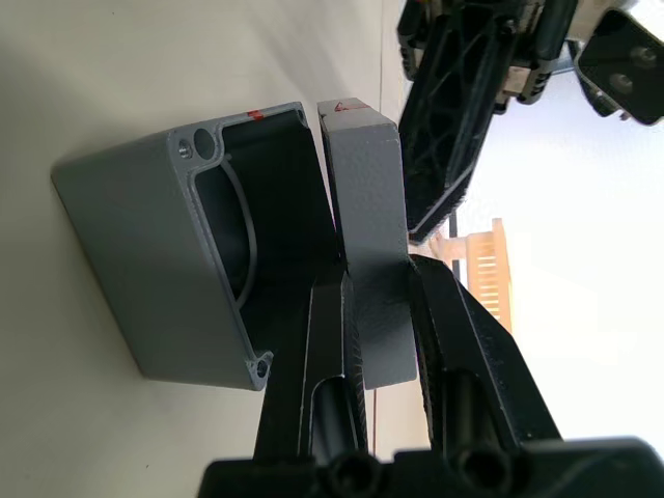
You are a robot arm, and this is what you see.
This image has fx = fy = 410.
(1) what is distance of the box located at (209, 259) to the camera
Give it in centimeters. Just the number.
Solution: 9.6
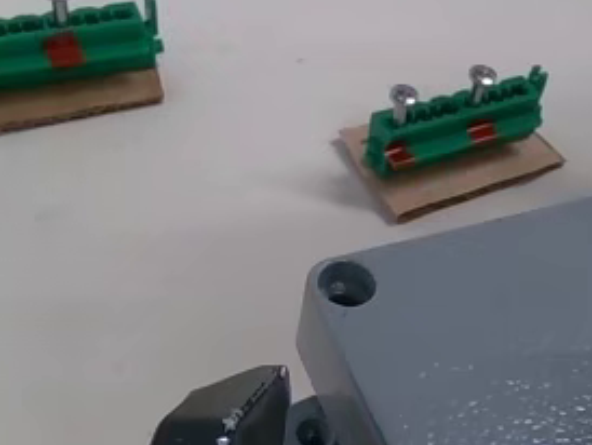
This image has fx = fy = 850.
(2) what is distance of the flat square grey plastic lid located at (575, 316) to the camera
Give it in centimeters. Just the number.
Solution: 10.6
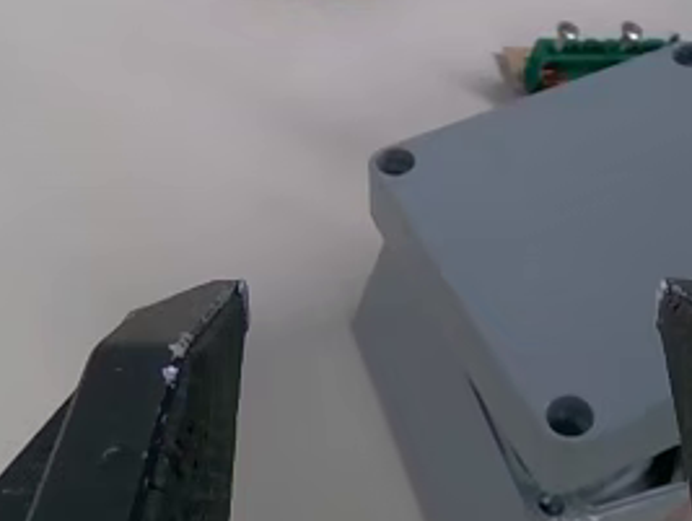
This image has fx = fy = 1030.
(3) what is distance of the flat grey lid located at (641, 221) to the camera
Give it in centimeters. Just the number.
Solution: 17.6
